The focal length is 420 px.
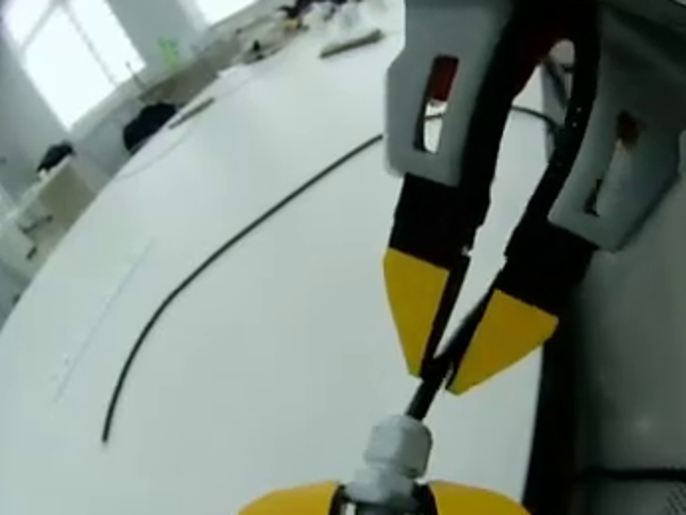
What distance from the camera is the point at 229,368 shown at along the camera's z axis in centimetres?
35.3

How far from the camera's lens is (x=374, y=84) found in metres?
0.698

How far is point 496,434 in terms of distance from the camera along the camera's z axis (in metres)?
0.218

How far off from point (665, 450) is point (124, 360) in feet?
1.688

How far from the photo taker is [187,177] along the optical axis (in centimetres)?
77.0

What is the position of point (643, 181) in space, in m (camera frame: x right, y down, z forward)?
(0.070, -0.020, 0.080)

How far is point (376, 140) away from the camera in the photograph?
52.9 cm

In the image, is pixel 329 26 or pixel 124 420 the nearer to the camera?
pixel 124 420

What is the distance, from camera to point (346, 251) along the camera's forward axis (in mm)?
395

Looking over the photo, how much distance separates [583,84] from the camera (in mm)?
87

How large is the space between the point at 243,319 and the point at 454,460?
24.3 cm

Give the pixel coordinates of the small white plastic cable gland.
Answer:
[392, 460]

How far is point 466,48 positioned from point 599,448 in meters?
0.213

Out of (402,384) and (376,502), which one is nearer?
(376,502)

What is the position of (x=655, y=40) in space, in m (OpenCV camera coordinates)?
(0.065, -0.049, 0.063)

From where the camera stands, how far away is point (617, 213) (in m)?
0.087

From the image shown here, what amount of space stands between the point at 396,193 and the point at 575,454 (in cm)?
30.4
